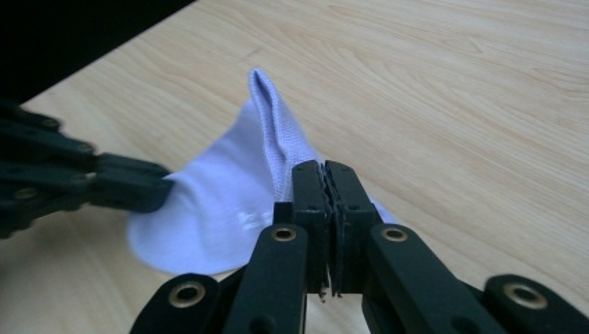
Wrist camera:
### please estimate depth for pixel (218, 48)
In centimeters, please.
~29.7 cm

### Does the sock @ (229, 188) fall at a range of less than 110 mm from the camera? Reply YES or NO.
NO

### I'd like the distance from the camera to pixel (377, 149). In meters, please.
~0.196 m

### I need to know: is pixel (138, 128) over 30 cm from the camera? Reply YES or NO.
NO

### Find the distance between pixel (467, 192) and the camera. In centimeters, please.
~16.9 cm

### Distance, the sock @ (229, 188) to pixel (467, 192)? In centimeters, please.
~13.8 cm

